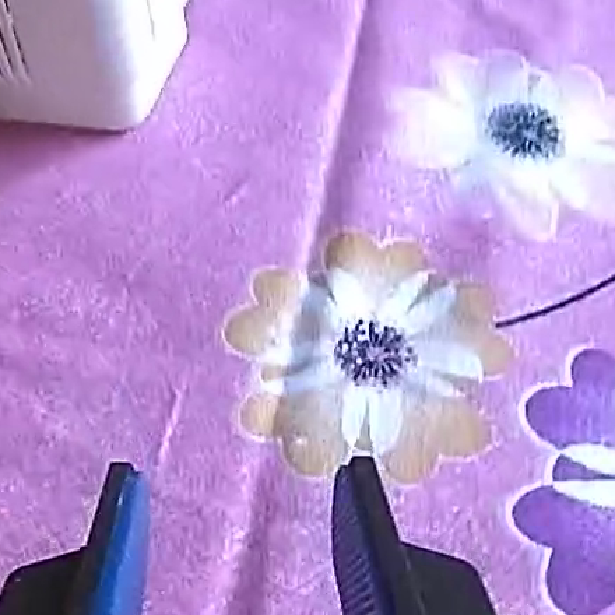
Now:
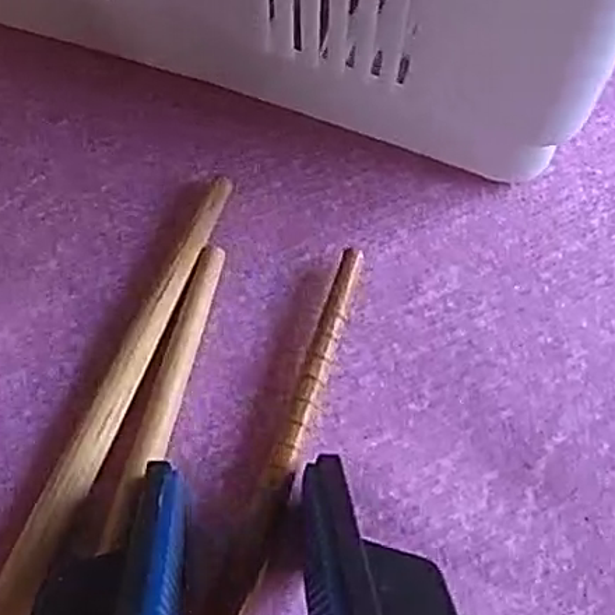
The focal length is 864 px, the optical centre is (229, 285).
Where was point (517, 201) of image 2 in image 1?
[131, 139]
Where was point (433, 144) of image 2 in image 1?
[70, 116]
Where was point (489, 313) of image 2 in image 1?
[103, 199]
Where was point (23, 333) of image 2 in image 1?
out of view
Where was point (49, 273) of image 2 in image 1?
out of view
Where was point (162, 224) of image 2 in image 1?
out of view
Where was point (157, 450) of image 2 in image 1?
out of view
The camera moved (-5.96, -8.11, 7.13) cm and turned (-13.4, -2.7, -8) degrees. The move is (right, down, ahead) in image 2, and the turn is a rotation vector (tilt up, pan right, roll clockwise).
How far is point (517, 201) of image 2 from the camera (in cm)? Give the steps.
Same point in image 1: (131, 139)
Lens distortion: too large to triangulate
Depth: about 14.9 cm
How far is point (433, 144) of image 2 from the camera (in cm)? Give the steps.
Same point in image 1: (70, 116)
Lens distortion: too large to triangulate
Depth: about 14.6 cm
